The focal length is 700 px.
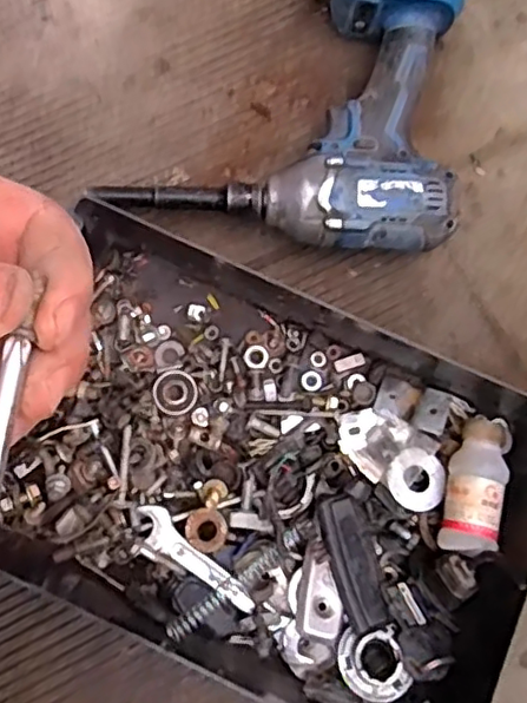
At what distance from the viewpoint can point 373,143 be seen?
46.3 centimetres

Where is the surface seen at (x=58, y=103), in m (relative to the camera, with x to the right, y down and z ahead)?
(-0.152, -0.183, 0.493)

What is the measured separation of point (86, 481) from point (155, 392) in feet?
0.233

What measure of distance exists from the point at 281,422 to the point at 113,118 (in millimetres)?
252

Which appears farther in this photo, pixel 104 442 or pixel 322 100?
pixel 322 100

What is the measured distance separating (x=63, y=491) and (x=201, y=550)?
0.306 feet

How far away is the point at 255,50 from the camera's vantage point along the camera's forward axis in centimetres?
51.2

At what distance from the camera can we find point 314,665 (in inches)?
17.50

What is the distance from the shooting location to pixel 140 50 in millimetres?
502

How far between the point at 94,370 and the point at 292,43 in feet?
0.941

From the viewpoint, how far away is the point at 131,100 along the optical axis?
0.500 m

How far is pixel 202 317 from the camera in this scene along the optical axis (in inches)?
18.90

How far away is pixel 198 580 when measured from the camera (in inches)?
17.16

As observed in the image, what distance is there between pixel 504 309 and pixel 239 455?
21.3 centimetres

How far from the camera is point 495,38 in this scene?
53.1 cm

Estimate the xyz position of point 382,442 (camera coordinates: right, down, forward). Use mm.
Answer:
(76, 58, 460)

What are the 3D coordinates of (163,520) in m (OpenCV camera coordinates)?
(-0.063, 0.105, 0.444)

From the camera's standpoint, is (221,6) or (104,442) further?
(221,6)

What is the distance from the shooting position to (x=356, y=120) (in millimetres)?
468

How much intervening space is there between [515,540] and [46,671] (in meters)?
0.301
